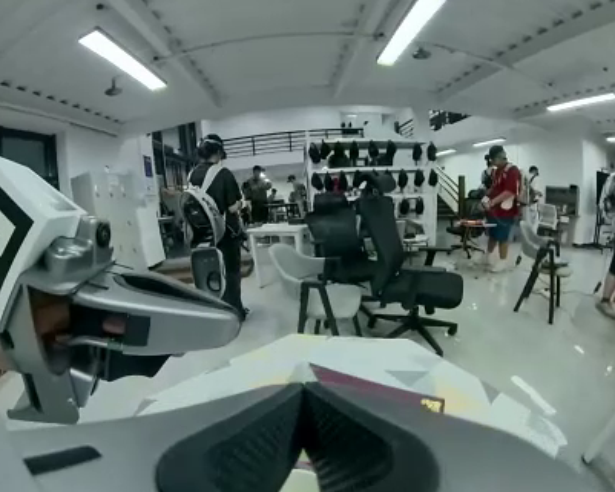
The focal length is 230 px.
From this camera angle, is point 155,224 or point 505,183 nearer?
point 505,183

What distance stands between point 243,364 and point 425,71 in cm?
415.8

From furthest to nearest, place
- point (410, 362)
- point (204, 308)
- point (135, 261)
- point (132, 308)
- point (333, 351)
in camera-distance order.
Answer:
point (135, 261), point (333, 351), point (410, 362), point (204, 308), point (132, 308)

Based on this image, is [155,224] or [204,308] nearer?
[204,308]

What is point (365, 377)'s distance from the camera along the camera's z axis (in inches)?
13.93

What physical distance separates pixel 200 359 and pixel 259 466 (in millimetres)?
1796

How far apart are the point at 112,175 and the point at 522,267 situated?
19.939ft

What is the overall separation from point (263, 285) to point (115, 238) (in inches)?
88.64

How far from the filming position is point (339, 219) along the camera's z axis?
2.26 m

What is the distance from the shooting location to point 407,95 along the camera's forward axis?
3506 mm

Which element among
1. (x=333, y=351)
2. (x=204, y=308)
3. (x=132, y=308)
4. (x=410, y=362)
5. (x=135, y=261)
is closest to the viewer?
(x=132, y=308)

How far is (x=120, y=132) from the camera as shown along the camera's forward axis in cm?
327.7

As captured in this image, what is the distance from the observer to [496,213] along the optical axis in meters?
2.56

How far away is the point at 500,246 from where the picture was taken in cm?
264.2

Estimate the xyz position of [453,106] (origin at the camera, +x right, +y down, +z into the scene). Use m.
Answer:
(2.618, -2.592, 3.499)

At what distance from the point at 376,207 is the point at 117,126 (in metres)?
4.54

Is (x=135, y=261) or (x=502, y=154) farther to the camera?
(x=135, y=261)

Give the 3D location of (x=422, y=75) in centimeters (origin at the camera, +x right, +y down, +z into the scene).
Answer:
(174.9, -266.2, 295.4)

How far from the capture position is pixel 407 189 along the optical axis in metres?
3.45

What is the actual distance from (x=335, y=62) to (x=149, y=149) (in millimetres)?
4147

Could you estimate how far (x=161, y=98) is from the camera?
2896mm

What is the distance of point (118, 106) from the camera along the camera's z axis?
2674 millimetres

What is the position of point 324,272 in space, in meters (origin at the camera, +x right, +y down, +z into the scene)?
(0.117, 0.178, 1.566)
